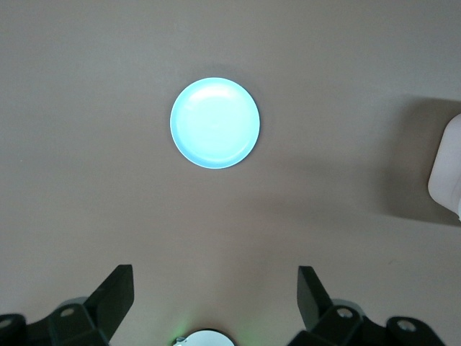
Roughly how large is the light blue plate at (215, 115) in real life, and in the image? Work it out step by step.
True size ~ 18.4 cm
Edges: (215, 78), (215, 168)
Apparent size = 168 - 78 = 90 px
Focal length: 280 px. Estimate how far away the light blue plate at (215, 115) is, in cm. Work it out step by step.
Depth = focal length * true size / apparent size = 280 * 18.4 / 90 = 57.2 cm
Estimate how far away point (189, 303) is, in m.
0.70
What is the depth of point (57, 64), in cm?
58.4
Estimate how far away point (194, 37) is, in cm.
55.8
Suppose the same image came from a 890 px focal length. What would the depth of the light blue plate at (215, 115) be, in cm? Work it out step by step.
Depth = focal length * true size / apparent size = 890 * 18.4 / 90 = 182.0 cm
